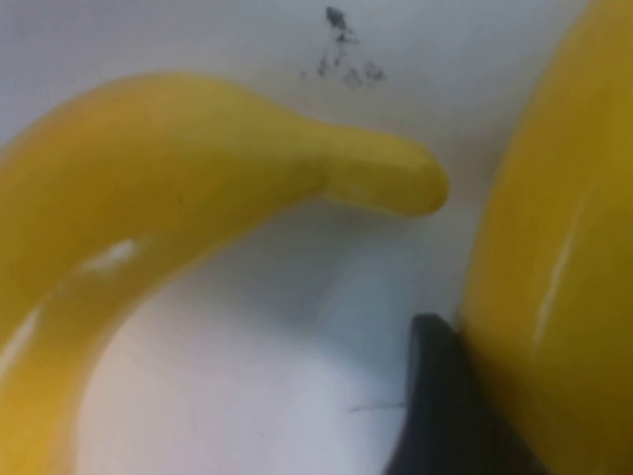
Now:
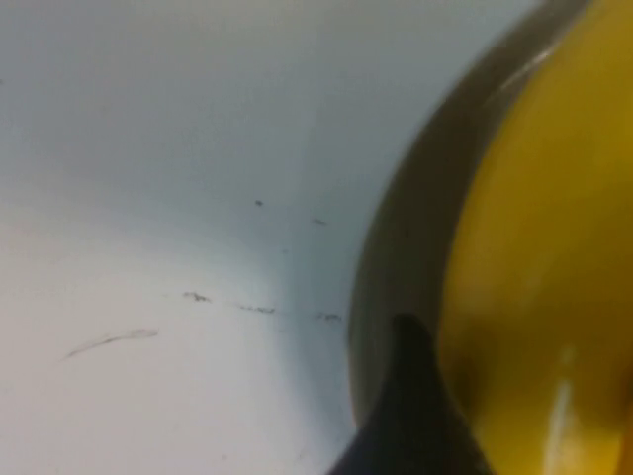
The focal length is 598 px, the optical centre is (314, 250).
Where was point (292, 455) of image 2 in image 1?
out of view
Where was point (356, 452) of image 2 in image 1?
on the gripper
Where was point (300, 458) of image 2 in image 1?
out of view
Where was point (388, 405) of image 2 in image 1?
on the gripper
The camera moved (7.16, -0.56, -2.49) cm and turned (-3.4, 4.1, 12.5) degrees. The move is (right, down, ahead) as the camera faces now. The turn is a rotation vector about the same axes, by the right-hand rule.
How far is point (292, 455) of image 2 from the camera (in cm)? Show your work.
Match in image 1: out of view, so can't triangulate
Depth: about 17.3 cm
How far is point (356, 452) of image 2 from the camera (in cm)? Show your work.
Match in image 1: it moves with the camera, so can't triangulate
Depth: about 7.6 cm
